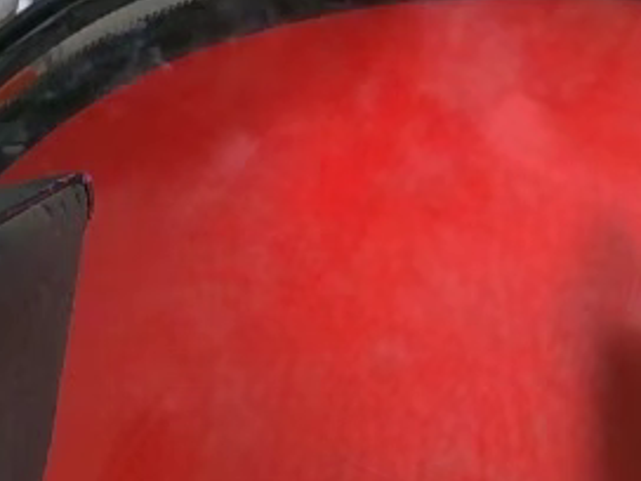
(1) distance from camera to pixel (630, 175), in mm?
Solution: The z-distance from the camera to pixel (630, 175) is 125 millimeters.
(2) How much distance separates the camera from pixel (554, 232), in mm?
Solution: The camera depth at pixel (554, 232) is 123 millimeters.
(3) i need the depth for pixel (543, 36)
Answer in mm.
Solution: The range from the camera to pixel (543, 36) is 142 millimeters.
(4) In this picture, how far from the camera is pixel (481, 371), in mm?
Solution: Seen from the camera, pixel (481, 371) lies at a depth of 115 millimeters.
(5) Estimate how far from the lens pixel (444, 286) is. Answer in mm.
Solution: From where the picture was taken, pixel (444, 286) is about 122 millimeters away.
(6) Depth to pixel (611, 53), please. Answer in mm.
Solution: From where the picture was taken, pixel (611, 53) is about 138 millimeters away.
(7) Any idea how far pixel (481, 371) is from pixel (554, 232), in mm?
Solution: The real-world distance between pixel (481, 371) and pixel (554, 232) is approximately 22 millimeters.
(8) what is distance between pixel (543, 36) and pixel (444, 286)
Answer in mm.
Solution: The Euclidean distance from pixel (543, 36) to pixel (444, 286) measures 46 millimeters.
